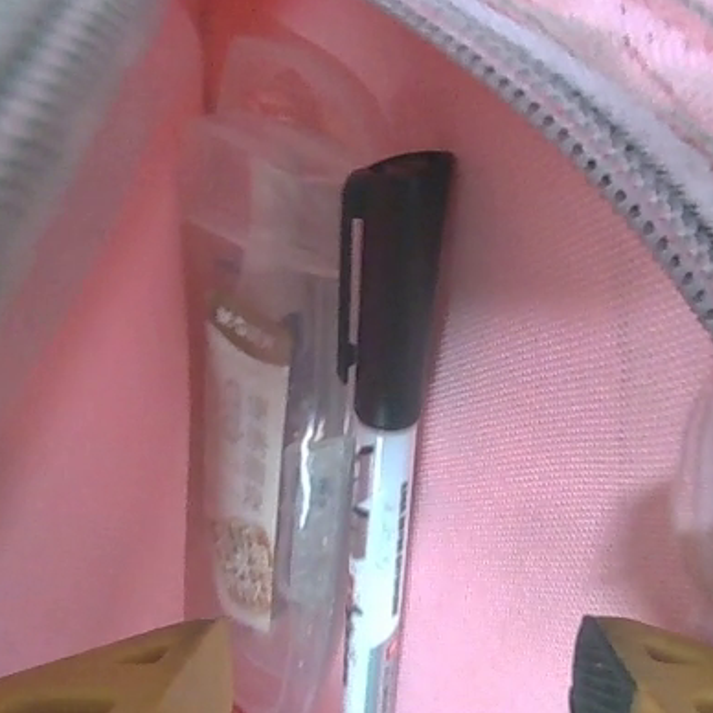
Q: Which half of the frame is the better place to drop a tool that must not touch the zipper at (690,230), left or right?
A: left
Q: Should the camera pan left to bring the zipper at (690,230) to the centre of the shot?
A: no
